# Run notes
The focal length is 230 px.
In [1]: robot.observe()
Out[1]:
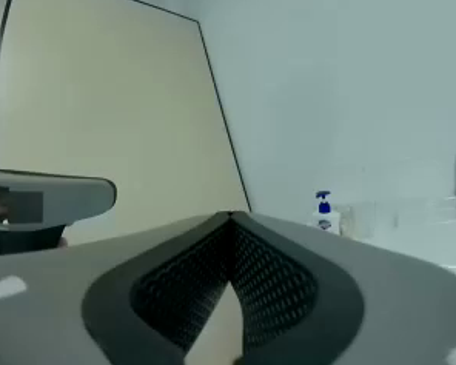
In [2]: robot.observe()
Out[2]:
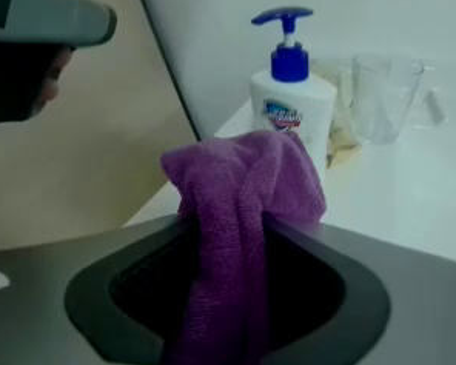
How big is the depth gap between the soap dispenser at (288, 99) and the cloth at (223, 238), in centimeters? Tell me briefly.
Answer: 5.4 cm farther.
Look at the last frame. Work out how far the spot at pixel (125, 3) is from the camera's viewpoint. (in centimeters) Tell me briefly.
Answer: Depth: 42.4 cm.
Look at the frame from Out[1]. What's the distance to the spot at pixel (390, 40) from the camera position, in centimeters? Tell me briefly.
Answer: That's 57.2 cm.
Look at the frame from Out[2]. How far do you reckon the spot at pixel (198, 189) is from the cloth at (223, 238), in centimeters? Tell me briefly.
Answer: About 2.4 cm.
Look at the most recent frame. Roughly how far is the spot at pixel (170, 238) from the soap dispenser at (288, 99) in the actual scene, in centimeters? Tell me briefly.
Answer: About 12.7 cm, straight-line.
